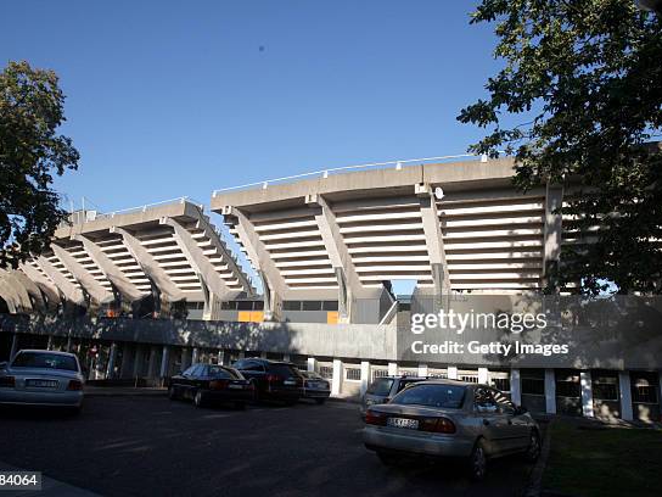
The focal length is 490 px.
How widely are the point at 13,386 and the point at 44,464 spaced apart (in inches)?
167

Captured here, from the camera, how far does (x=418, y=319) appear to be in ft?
82.2

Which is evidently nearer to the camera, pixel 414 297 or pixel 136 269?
pixel 414 297

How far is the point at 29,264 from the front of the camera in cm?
4674

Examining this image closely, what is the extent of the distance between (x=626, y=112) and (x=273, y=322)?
23.5 meters

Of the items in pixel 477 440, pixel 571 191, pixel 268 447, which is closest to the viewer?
pixel 477 440

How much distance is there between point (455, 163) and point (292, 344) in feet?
43.8

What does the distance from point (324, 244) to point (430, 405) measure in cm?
2024

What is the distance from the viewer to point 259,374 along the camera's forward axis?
58.5 ft

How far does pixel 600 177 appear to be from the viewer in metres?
10.7

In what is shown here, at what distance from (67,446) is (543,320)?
66.4 ft

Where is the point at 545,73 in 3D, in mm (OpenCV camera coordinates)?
(4238, -3445, 9729)

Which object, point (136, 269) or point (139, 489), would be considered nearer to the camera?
point (139, 489)

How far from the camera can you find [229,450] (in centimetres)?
825

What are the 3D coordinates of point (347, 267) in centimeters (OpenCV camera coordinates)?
(92, 105, 2747)

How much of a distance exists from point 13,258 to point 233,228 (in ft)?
49.6

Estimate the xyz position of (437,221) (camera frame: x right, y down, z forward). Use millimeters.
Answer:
(5094, -1309, 23575)

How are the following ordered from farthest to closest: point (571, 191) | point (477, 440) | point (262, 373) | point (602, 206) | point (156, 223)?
point (156, 223) > point (571, 191) > point (262, 373) > point (602, 206) > point (477, 440)

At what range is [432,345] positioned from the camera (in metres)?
24.2

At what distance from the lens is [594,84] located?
8.93 meters

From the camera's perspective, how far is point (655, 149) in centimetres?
1673

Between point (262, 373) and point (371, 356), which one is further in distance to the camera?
point (371, 356)

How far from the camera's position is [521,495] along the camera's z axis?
6.10 metres
